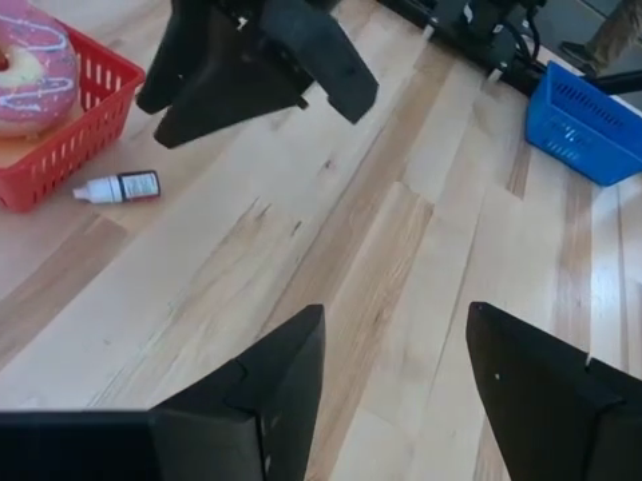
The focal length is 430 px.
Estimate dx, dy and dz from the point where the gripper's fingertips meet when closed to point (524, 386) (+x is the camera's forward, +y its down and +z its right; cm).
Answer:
(-3.3, 0.6, 1.6)

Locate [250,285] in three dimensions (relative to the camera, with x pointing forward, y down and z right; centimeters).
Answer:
(29.5, 3.0, -4.6)

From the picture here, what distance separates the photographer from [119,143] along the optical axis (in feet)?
1.068

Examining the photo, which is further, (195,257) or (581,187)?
(581,187)

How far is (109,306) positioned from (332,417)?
14.6 centimetres

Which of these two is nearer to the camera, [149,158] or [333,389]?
[333,389]

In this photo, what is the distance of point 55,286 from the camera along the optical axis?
258mm

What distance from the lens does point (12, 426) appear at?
0.037 m

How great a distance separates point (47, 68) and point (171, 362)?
7.01 inches

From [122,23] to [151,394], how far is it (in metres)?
0.325

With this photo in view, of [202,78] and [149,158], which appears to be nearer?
[202,78]

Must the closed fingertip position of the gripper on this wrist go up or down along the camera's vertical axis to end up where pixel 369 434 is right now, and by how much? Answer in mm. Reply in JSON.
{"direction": "down", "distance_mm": 100}

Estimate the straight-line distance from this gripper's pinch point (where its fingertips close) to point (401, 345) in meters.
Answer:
0.208

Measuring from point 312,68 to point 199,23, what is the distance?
0.113m

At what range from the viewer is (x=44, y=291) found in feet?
0.837

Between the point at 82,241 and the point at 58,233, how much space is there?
14 mm

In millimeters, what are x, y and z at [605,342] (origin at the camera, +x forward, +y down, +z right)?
(368, 93, 259)

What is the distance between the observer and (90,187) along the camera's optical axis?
286 mm

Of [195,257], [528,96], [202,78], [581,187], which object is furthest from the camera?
[528,96]

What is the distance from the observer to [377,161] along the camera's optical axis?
0.404 metres

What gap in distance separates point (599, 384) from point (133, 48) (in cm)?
42.2

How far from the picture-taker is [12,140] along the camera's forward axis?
0.835 ft

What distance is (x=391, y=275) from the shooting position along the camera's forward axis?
0.335 meters

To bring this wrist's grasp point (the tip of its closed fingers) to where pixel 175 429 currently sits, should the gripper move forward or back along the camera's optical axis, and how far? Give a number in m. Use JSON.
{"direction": "back", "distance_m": 0.070}

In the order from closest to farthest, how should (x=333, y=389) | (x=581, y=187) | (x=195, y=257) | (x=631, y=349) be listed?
(x=333, y=389), (x=195, y=257), (x=631, y=349), (x=581, y=187)

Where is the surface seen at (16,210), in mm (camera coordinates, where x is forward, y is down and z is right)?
(269, -17, -176)

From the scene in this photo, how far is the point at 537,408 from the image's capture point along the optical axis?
2.77 inches
